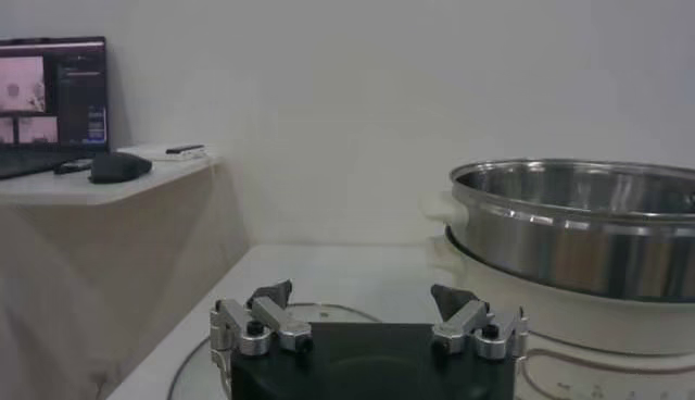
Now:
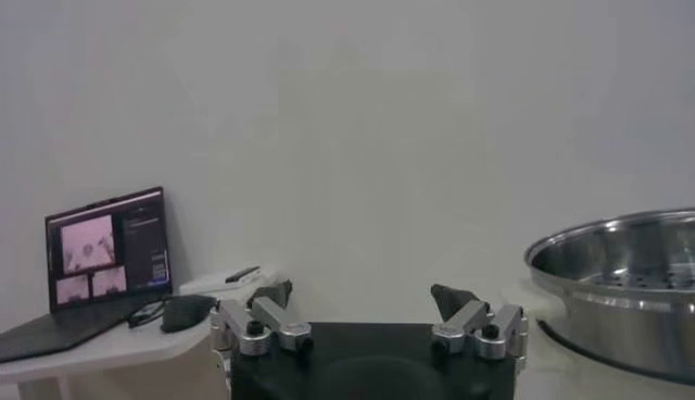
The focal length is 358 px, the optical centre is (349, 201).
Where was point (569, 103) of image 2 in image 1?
[540, 45]
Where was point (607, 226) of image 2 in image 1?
[529, 165]
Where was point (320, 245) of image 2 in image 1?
[269, 136]
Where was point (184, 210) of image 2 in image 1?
[129, 70]
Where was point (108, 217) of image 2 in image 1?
[39, 59]
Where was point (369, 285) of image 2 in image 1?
[310, 184]
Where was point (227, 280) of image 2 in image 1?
[168, 151]
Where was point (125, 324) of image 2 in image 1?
[51, 172]
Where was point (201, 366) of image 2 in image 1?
[133, 232]
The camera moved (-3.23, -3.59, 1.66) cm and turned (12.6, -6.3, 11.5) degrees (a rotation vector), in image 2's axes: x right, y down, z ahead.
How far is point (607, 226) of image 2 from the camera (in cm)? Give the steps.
Same point in image 1: (529, 165)
Lens distortion: small
Corrected for the turn = (529, 165) rotated by (-12.6, 6.3, -11.5) degrees = (576, 202)
Disparity in x = 576 - 607 = -31 px
Pixels from centre = 576 - 349 = 227 px
Depth = (focal length * move right - pixels from centre * move ahead) / disparity = (358 * (-3.23) - 227 * 1.66) / (-31) = (-1156.34 - 376.82) / (-31) = -1533.16 / (-31) = 49.5 cm
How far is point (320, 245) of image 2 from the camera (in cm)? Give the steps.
Same point in image 1: (269, 136)
Lens distortion: small
Corrected for the turn = (269, 136) rotated by (-12.6, 6.3, -11.5) degrees = (307, 228)
Disparity in y = 228 - 245 = -17 px
Pixels from centre = 228 - 201 = 27 px
Depth = (focal length * move down - pixels from centre * move ahead) / disparity = (358 * (-3.59) - 27 * 1.66) / (-17) = (-1285.22 - 44.82) / (-17) = -1330.04 / (-17) = 78.2 cm
